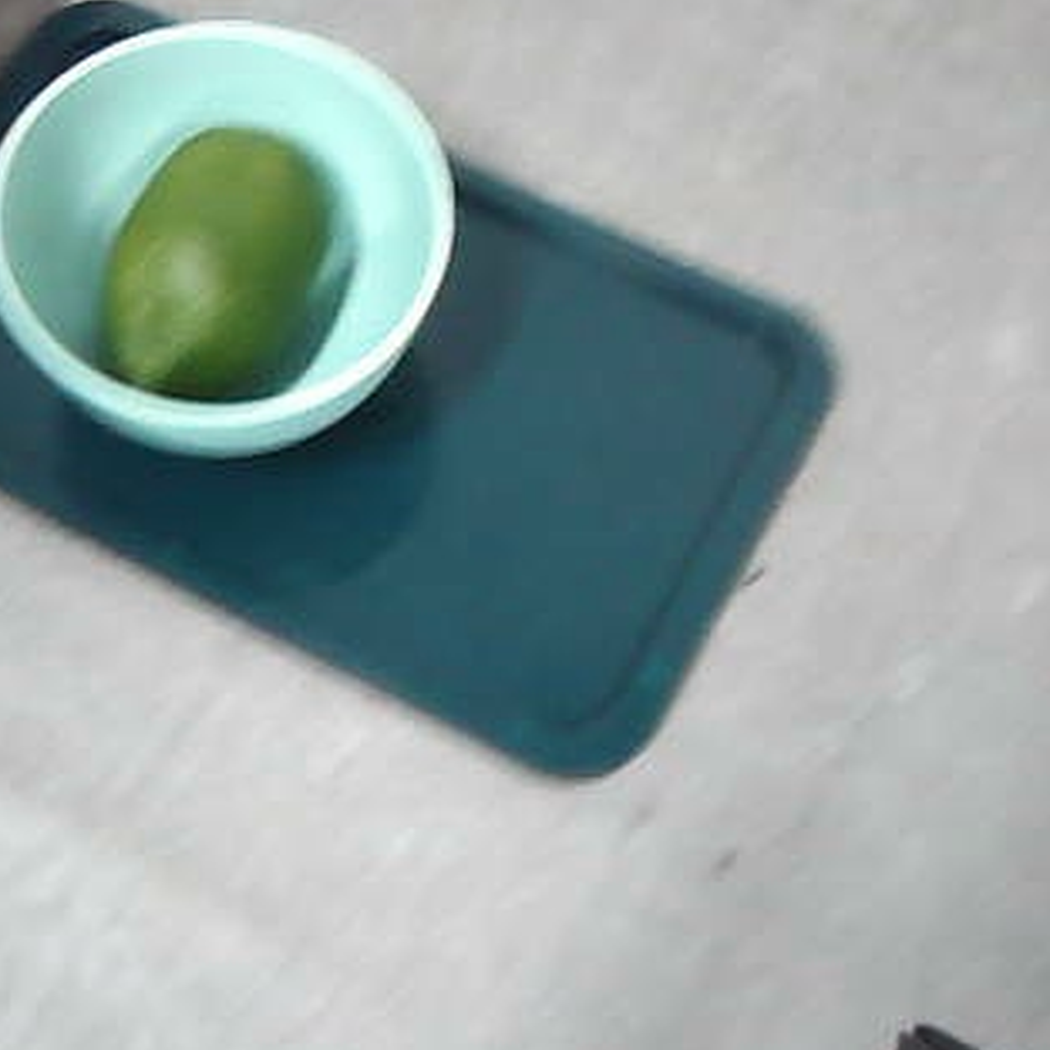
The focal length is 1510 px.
[INFO] the pale teal bowl est. width (inches): 4.8
